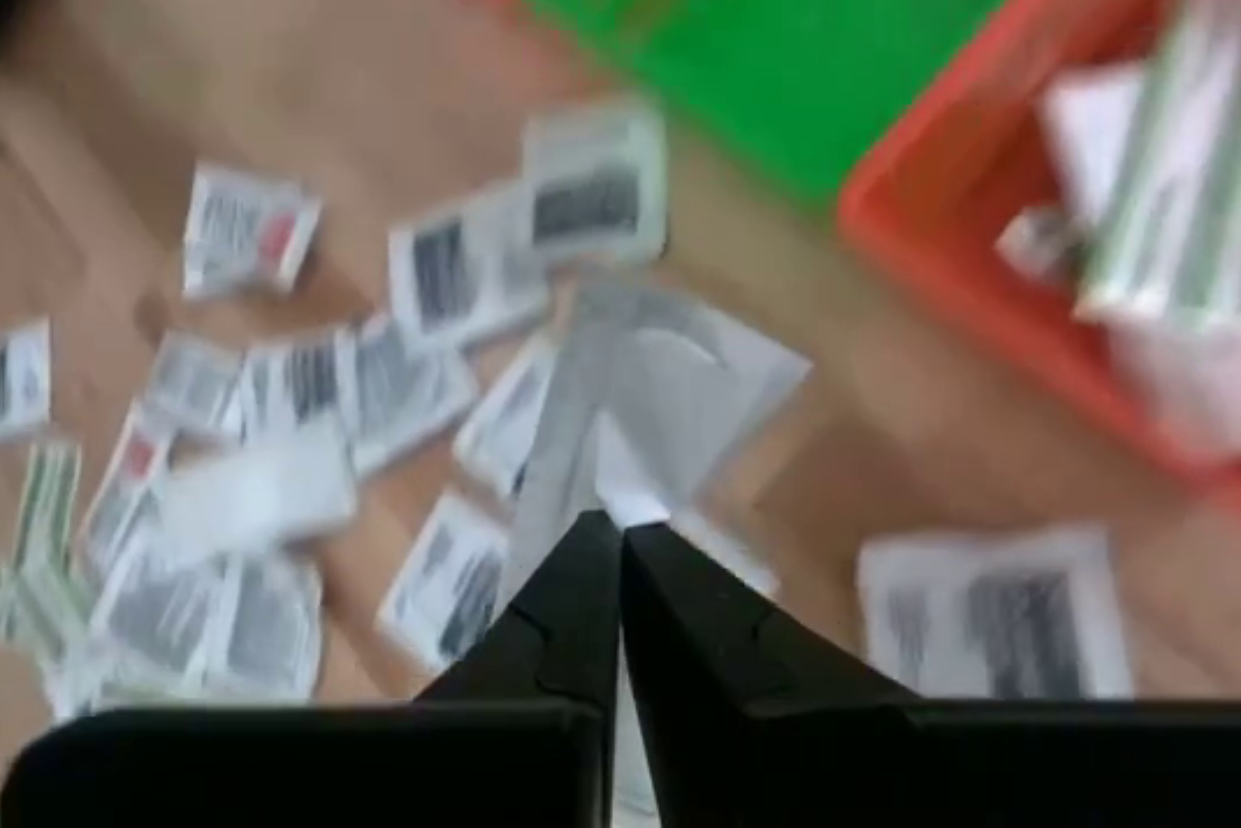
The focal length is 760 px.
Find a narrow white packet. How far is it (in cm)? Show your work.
Location: (12, 362)
Edge pixels: (11, 330), (11, 437)
Size in pixels = 437 - 330 = 107 px
Actual size: about 5.3 cm
Distance from the camera = focal length * actual size / size in pixels = 760 * 5.3 / 107 = 37.6 cm
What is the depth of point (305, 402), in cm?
27.9
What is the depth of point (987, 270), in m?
0.19
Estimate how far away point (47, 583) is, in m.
0.32
